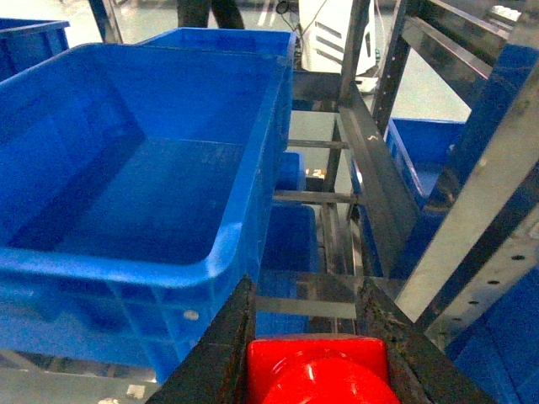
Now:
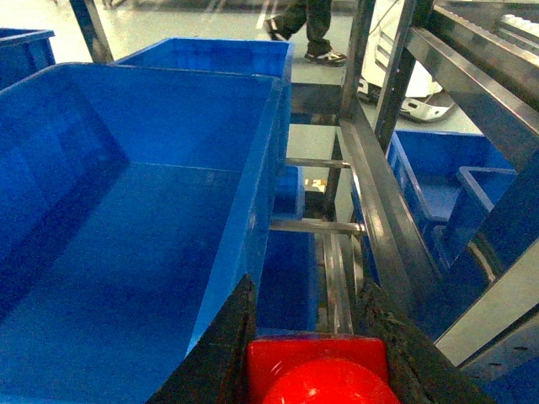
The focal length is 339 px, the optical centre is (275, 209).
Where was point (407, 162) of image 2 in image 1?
[403, 148]
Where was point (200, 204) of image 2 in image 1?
[210, 172]
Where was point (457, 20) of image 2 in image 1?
[450, 9]
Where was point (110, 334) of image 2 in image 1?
hidden
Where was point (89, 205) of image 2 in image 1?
[110, 172]
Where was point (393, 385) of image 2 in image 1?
on the gripper
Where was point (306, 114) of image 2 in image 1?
[307, 101]
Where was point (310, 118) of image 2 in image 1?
[310, 105]
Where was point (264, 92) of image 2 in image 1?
[268, 70]
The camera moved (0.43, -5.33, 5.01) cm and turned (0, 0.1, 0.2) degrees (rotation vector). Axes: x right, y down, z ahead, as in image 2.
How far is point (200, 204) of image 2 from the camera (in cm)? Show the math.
Match in image 1: (210, 172)
Lens distortion: small
Without the rotation = (210, 172) rotated by (0, -0.1, -0.2) degrees = (209, 172)
Shift in y = 172 − 204 = -32 px
Pixels from centre = 172 − 209 = -37 px
Depth = (focal length × move down − pixels from centre × move ahead) ÷ shift = (339 × (-5.33) − (-37) × 5.01) ÷ (-32) = (-1806.87 − (-185.37)) ÷ (-32) = -1621.5 ÷ (-32) = 50.7 cm
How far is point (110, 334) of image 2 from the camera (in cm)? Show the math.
Match in image 1: hidden, so can't triangulate
Depth by eye ≈ 35.0 cm
